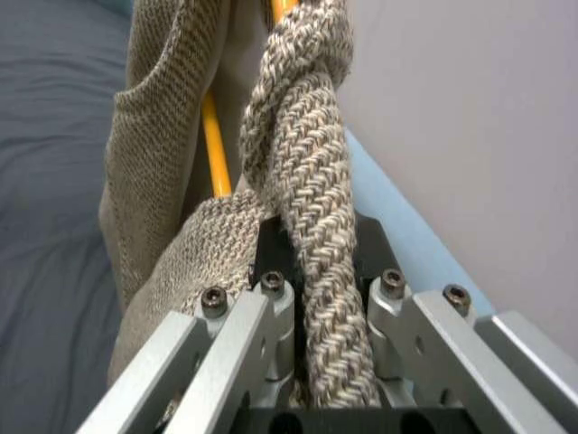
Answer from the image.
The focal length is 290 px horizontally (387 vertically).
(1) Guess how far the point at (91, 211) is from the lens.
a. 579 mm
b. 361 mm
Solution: a
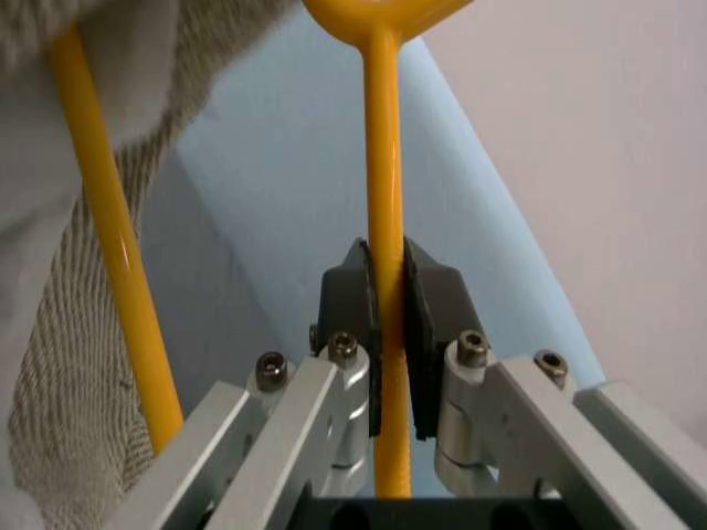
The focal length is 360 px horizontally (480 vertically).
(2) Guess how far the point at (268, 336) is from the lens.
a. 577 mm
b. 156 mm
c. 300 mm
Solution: a
